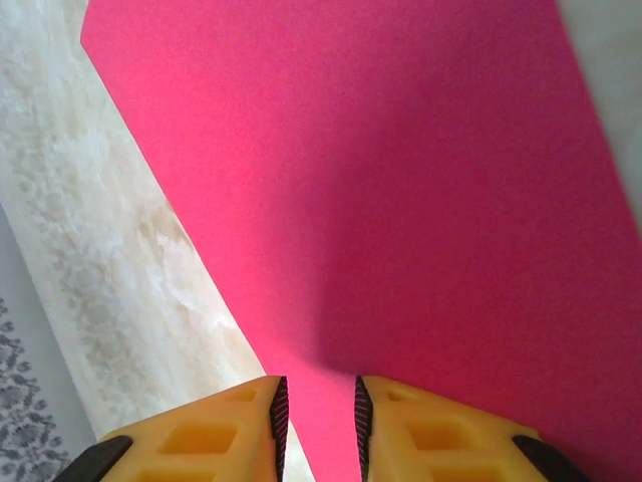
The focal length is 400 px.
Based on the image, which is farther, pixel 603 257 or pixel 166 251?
pixel 166 251

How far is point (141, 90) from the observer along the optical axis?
102 millimetres

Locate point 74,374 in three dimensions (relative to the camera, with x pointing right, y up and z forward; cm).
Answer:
(-31.4, -16.4, 49.8)

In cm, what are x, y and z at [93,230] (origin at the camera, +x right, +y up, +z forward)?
(-12.8, 0.8, 22.1)

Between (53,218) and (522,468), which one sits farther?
(53,218)

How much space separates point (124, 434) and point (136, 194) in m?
0.114

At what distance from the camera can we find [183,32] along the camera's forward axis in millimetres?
86

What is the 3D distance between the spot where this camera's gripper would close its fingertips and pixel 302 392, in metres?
0.016

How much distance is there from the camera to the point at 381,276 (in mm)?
73

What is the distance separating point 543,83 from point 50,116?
248mm

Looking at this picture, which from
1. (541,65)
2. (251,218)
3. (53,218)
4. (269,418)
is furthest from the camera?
(53,218)

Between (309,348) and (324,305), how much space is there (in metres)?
0.016

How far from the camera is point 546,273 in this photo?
54 millimetres

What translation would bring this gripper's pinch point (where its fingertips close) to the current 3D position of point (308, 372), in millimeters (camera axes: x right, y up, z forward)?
(-4, 3, 8)

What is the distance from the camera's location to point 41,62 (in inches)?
7.69

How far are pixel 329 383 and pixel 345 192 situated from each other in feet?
0.164

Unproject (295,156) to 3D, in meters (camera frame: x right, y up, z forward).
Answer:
(-0.005, 0.017, 0.077)

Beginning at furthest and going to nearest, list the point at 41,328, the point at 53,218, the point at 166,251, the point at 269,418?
the point at 41,328
the point at 53,218
the point at 166,251
the point at 269,418

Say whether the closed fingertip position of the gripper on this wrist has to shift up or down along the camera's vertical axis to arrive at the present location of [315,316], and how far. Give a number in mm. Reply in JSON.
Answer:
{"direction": "up", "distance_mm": 19}

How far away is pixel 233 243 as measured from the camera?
4.07 inches

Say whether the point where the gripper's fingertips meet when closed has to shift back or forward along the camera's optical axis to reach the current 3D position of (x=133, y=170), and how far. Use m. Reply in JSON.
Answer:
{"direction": "forward", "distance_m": 0.059}

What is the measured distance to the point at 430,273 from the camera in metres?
0.066

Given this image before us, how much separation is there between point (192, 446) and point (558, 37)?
8.3 centimetres

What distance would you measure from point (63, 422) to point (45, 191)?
43.5 centimetres

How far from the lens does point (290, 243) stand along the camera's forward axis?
0.088 metres

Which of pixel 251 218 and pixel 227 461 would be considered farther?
pixel 251 218

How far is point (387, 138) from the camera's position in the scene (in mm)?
63
